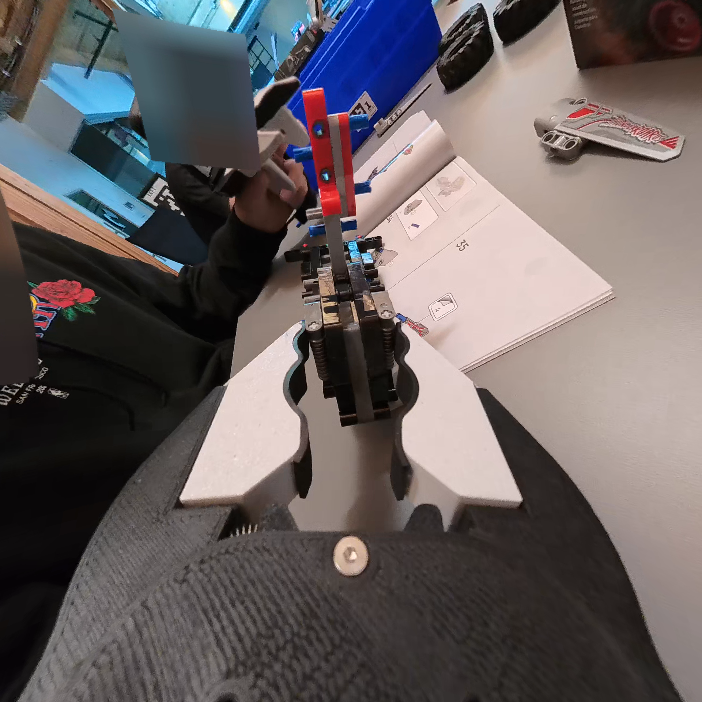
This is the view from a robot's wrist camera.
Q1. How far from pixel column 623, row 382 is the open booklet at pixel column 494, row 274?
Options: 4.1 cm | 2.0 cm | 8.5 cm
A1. 8.5 cm

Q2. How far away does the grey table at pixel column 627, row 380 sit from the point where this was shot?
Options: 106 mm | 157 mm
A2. 106 mm

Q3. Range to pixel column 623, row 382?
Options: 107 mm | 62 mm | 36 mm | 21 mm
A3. 107 mm

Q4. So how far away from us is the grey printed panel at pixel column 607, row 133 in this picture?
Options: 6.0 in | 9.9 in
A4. 6.0 in

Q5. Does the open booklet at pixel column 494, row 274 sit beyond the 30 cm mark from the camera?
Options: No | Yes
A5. No

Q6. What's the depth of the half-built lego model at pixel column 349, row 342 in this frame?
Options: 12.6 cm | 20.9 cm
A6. 12.6 cm

